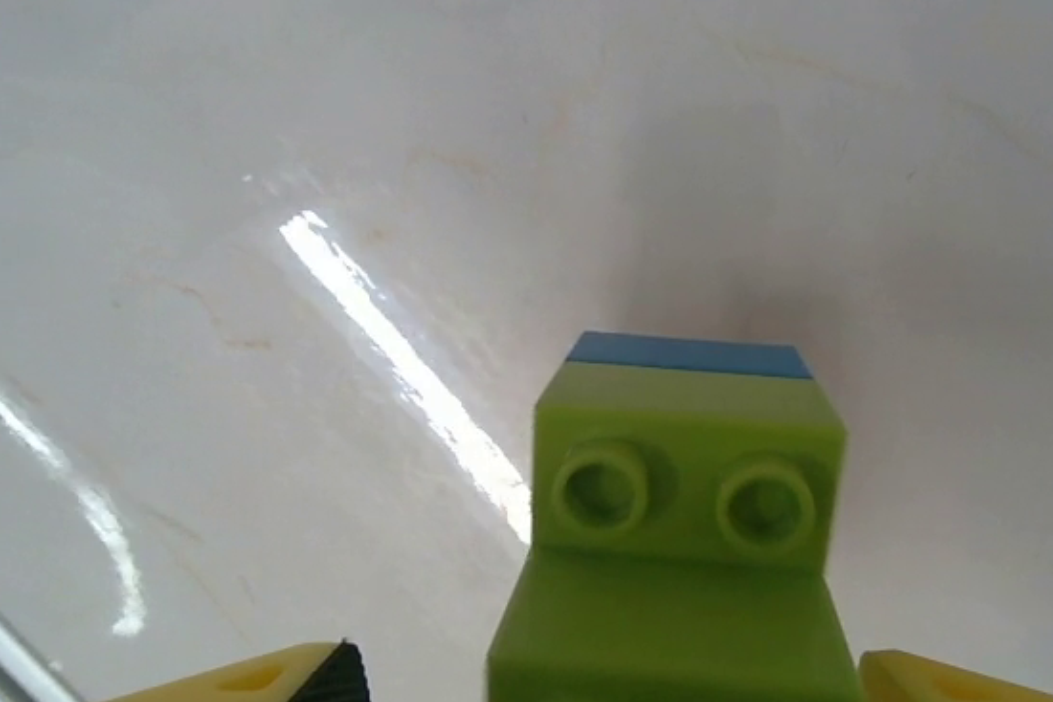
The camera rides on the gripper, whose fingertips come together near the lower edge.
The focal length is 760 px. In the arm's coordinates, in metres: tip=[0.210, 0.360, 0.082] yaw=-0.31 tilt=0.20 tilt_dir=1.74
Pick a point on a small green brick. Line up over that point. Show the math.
Small green brick: pixel (661, 463)
Spot straight below the gripper: (606, 680)
Gap right in the image ~ 0.006 m
Gap up in the image ~ 0.032 m
Image right, in the arm's axes = (cos(yaw), sin(yaw)) = (cos(-0.31), sin(-0.31)) = (0.952, -0.305)
Image up, in the arm's axes = (-sin(yaw), cos(yaw)) = (0.305, 0.952)
Move = gap right * image right + gap up * image up = 0.006 * (0.952, -0.305) + 0.032 * (0.305, 0.952) = (0.015, 0.029) m
Target = tip + move = (0.210, 0.360) + (0.015, 0.029) = (0.225, 0.389) m
Length of the move = sqrt(0.015**2 + 0.029**2) = 0.033 m
Lined up before moving (within 0.02 m)? 0.033 >= 0.02, so no
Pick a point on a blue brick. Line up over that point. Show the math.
Blue brick: pixel (780, 362)
Spot straight below the gripper: (606, 680)
Gap right in the image ~ 0.021 m
Gap up in the image ~ 0.037 m
Image right, in the arm's axes = (cos(yaw), sin(yaw)) = (cos(-0.31), sin(-0.31)) = (0.952, -0.305)
Image up, in the arm's axes = (-sin(yaw), cos(yaw)) = (0.305, 0.952)
Move = gap right * image right + gap up * image up = 0.021 * (0.952, -0.305) + 0.037 * (0.305, 0.952) = (0.031, 0.029) m
Target = tip + move = (0.210, 0.360) + (0.031, 0.029) = (0.241, 0.389) m
Length of the move = sqrt(0.031**2 + 0.029**2) = 0.042 m
Lined up before moving (within 0.02 m)? 0.042 >= 0.02, so no
